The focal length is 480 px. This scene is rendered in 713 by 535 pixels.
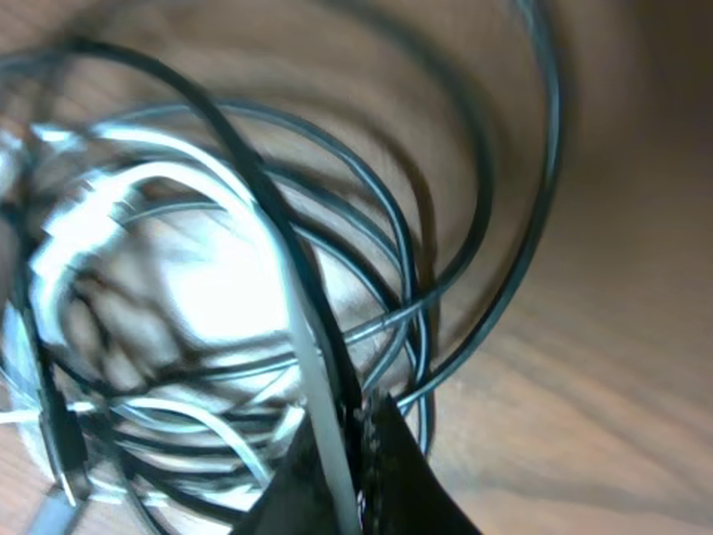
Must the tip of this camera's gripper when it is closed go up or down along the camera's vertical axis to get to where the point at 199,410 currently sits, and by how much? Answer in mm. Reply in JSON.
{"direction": "down", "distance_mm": 19}

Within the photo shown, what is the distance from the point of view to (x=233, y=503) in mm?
186

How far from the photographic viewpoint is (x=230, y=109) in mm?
159

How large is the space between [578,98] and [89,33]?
161 mm

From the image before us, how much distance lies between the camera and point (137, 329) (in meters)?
0.178

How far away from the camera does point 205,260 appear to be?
0.170 metres

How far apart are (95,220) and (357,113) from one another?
0.101 metres

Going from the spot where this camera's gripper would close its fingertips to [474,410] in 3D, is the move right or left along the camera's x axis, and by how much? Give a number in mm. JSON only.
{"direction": "right", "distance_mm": 44}

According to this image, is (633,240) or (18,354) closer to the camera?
(633,240)

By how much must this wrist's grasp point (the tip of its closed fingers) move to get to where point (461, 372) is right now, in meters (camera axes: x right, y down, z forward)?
(0.039, 0.002, 0.073)

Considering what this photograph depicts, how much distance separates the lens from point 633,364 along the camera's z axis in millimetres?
161

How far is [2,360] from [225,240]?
10.8 cm

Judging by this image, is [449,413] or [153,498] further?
[153,498]

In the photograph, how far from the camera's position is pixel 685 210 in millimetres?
150

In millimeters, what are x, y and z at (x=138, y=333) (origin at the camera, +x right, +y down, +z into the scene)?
(-82, 25, 178)

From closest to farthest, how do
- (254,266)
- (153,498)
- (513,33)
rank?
(513,33) → (254,266) → (153,498)

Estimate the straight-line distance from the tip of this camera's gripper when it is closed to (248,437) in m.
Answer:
0.097

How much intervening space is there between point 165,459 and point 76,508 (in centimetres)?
5.0

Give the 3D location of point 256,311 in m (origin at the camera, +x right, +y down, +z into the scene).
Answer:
(-0.036, 0.016, 0.171)

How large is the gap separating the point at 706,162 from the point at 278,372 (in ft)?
0.503

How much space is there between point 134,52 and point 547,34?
13.2 cm

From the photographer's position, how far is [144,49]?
15.8 centimetres

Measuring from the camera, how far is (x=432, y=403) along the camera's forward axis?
0.561 feet

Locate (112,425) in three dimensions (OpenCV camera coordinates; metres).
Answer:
(-0.096, 0.062, 0.186)

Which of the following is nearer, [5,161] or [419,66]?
[419,66]

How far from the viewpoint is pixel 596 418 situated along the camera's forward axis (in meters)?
0.165

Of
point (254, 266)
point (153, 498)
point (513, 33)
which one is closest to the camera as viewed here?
point (513, 33)
